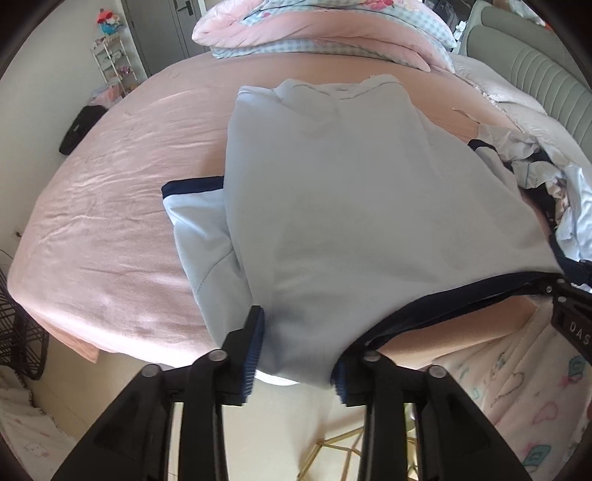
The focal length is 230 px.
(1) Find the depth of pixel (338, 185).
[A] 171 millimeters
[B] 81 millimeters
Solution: A
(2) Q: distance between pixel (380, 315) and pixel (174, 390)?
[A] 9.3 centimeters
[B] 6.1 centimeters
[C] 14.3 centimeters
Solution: A
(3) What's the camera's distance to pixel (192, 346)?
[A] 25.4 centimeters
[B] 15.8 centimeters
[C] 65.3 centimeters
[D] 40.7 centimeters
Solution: B
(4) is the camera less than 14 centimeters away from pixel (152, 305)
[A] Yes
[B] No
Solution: B
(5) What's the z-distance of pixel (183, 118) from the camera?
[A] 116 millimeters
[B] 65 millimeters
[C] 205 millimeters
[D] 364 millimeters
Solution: D
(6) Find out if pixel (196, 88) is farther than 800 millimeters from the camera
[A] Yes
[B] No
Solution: B
